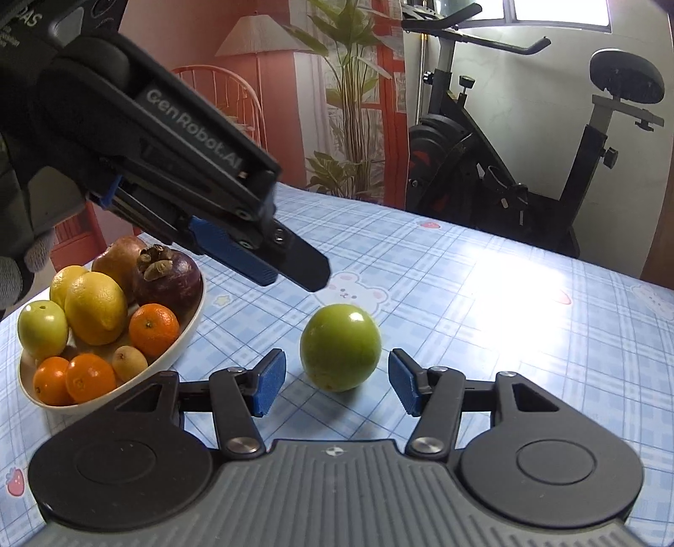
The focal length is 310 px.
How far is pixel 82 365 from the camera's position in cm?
14.5

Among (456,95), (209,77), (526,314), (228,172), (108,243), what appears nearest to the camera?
(228,172)

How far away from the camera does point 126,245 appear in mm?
240

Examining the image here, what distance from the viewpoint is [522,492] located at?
0.123ft

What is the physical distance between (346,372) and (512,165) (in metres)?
1.214

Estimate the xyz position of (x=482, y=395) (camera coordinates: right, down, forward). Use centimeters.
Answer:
(4.6, 3.6, 8.4)

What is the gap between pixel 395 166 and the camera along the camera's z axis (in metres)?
1.040

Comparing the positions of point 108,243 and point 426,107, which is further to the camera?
point 426,107

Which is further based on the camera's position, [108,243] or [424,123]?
[424,123]

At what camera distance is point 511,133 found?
98.1 cm

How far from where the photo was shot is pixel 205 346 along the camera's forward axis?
0.708ft

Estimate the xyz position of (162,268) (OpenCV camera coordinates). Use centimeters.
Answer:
(-12.4, -0.6, 20.7)

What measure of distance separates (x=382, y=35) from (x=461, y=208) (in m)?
0.655

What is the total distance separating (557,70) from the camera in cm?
69.1

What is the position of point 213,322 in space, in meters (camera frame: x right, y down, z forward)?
(-0.095, 0.037, 0.238)

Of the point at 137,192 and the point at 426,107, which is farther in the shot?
the point at 426,107

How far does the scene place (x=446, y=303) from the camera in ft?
0.773

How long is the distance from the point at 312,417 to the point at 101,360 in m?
0.141

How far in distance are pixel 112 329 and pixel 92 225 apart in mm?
727

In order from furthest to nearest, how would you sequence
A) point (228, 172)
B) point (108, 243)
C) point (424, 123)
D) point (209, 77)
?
point (424, 123) > point (108, 243) > point (209, 77) > point (228, 172)

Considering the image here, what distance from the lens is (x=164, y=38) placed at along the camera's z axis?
1.818 ft

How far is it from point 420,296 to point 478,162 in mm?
864

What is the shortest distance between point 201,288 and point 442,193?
3.388ft
